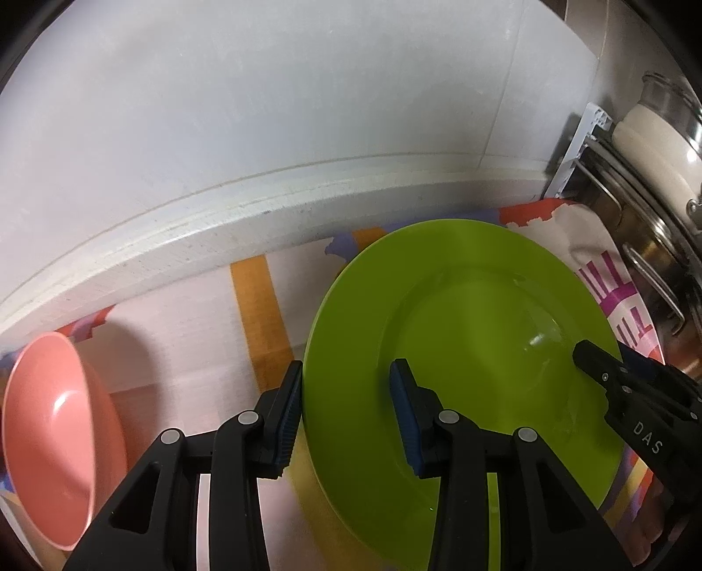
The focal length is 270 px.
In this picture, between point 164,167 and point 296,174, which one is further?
point 296,174

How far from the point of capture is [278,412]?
8.2 cm

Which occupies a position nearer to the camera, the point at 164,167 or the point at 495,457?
the point at 495,457

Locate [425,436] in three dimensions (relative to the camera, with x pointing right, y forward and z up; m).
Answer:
(0.024, 0.072, -0.042)

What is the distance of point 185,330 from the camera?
0.145m

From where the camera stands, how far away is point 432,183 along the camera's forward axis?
19.3 centimetres

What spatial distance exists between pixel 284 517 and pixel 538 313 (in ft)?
0.649

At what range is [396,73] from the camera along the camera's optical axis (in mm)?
122

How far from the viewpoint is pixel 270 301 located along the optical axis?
0.162m

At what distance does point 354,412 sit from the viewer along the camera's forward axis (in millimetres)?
106

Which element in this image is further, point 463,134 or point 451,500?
point 463,134

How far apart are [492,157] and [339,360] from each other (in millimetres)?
237

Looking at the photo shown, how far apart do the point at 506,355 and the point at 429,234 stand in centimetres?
9.0

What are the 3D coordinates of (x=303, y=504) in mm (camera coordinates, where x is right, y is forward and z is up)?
(-22, 103, -102)

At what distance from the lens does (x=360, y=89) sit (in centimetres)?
12.6

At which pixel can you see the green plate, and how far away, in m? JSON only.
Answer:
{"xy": [465, 352], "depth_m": 0.144}

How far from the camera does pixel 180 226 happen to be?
0.469 feet

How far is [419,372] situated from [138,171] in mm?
194
